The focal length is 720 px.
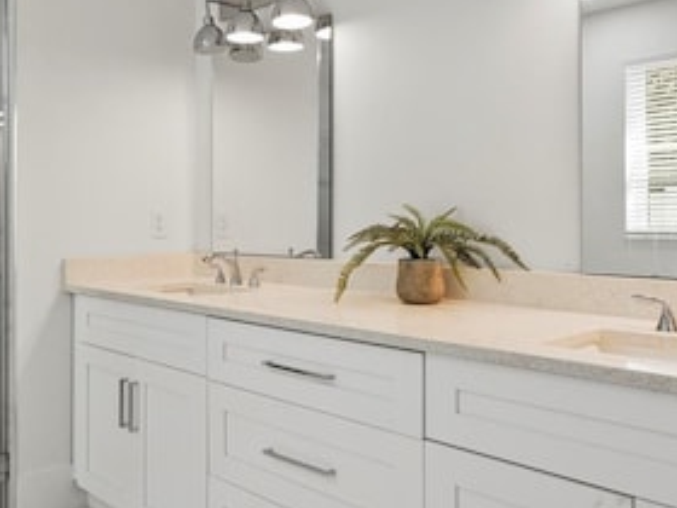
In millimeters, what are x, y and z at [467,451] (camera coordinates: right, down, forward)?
(243, 388, 1517)

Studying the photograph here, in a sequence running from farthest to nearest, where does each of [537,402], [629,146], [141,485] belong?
1. [141,485]
2. [629,146]
3. [537,402]

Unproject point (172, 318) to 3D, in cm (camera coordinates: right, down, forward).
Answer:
(-52, 20, 220)

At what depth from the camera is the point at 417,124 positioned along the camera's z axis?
238 cm

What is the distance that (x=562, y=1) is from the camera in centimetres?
205

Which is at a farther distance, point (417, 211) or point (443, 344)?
point (417, 211)

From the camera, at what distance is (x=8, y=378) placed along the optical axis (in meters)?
2.59

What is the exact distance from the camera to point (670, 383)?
1.26 meters

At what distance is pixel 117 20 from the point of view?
9.21 feet

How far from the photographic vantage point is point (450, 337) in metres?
1.57

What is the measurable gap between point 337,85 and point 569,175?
91 cm

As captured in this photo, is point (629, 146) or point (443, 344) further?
point (629, 146)

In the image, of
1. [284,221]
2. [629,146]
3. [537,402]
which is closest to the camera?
[537,402]

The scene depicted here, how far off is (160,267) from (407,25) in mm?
1403

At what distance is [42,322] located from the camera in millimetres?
2626

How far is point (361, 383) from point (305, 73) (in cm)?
140

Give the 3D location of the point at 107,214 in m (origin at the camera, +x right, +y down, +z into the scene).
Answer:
(-0.95, -0.16, 2.81)

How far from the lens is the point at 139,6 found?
9.45 ft

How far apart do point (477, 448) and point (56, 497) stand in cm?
189

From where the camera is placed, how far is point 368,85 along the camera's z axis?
2.51 metres

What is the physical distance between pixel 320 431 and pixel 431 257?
71cm

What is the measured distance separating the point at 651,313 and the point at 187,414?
128cm
